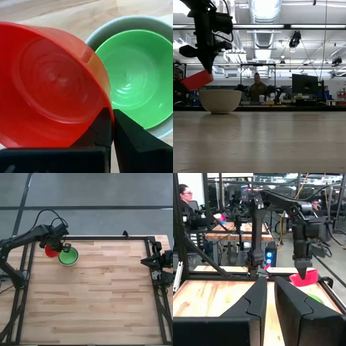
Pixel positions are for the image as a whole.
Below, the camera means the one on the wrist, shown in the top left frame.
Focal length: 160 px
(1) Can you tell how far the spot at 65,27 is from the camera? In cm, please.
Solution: Somewhere near 23.7 cm.
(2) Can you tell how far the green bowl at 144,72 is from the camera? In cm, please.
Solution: Somewhere near 22.7 cm.
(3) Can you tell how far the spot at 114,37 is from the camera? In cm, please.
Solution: Somewhere near 17.9 cm.
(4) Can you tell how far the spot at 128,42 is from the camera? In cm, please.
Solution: Somewhere near 20.2 cm.
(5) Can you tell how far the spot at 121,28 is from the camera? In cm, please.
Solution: Somewhere near 17.6 cm.
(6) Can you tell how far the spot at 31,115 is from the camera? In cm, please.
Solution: Somewhere near 14.3 cm.
